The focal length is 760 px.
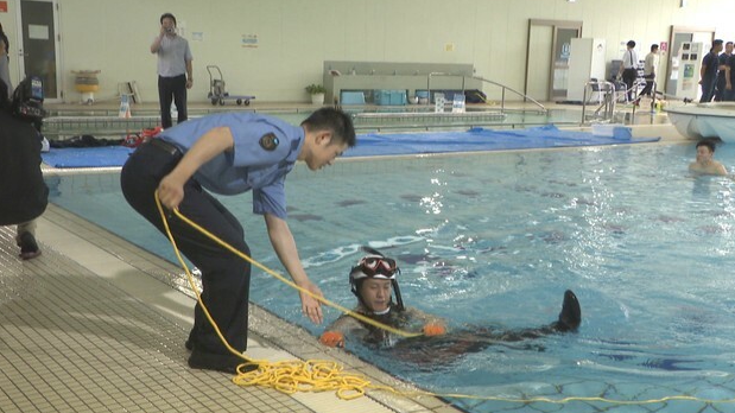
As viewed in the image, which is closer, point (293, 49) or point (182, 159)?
point (182, 159)

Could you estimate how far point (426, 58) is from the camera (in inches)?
941

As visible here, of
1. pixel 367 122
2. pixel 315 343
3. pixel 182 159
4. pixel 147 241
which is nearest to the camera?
pixel 182 159

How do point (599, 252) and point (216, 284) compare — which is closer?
point (216, 284)

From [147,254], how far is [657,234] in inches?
187

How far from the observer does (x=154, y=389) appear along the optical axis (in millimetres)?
3110

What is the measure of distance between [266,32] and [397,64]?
4280mm

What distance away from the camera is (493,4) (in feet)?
81.0

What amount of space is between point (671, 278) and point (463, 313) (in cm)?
191

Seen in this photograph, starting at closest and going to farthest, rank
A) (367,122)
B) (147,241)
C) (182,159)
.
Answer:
(182,159) < (147,241) < (367,122)

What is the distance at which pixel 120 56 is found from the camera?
19.3 meters

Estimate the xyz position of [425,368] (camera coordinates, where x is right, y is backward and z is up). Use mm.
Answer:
(303, -3952, -845)

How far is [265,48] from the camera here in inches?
838

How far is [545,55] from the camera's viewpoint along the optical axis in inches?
1026

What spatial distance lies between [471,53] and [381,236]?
1881cm

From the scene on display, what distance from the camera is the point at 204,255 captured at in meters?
3.21

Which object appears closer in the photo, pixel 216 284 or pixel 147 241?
pixel 216 284

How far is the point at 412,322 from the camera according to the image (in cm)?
441

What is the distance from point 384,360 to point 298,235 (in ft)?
9.90

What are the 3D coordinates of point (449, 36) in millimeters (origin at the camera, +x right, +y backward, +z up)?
(2609, -24163, 5427)

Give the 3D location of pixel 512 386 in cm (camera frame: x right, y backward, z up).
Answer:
(72, -377, -89)

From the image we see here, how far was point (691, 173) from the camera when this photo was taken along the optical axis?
35.2 ft

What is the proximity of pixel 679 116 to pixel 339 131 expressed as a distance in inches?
515
